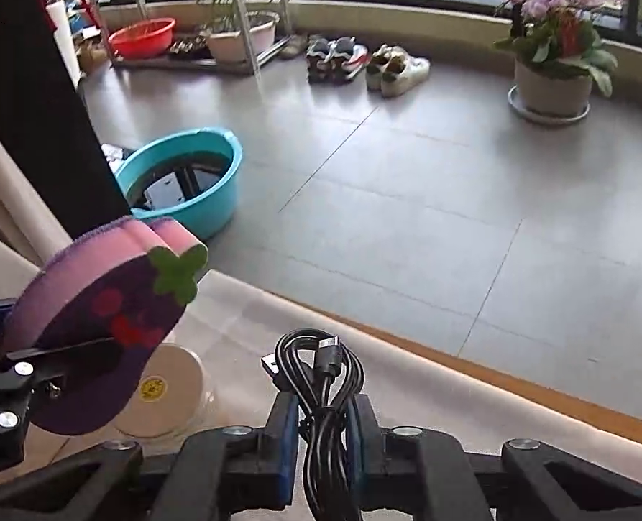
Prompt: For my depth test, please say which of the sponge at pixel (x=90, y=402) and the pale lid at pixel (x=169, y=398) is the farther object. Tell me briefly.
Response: The pale lid is more distant.

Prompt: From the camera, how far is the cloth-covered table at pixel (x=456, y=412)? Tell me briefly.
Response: It's roughly 15.9 inches from the lens.

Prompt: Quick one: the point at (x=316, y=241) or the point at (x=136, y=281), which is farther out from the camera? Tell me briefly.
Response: The point at (x=316, y=241) is the farther one.

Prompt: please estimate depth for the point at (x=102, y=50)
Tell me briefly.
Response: 102.0 inches.

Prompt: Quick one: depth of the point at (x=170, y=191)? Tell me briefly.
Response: Around 61.0 inches.

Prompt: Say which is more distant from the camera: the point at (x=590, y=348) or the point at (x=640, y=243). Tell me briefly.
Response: Looks like the point at (x=640, y=243).

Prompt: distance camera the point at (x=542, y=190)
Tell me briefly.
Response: Estimated at 53.7 inches.

